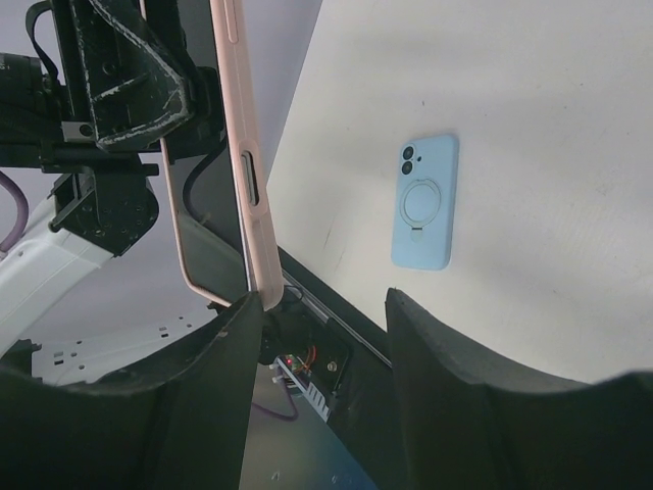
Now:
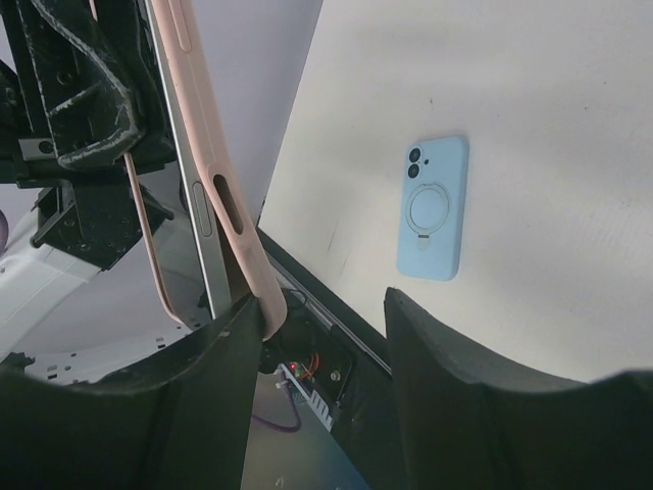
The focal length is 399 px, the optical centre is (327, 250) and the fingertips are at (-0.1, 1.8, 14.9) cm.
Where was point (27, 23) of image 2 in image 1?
[79, 19]
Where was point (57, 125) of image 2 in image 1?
[100, 110]
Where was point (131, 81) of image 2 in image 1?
[182, 70]
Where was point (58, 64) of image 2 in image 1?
[104, 56]
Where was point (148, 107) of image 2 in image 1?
[198, 94]
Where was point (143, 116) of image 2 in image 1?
[193, 101]
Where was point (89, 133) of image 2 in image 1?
[126, 119]
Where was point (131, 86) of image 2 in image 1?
[183, 75]
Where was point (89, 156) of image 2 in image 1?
[132, 138]
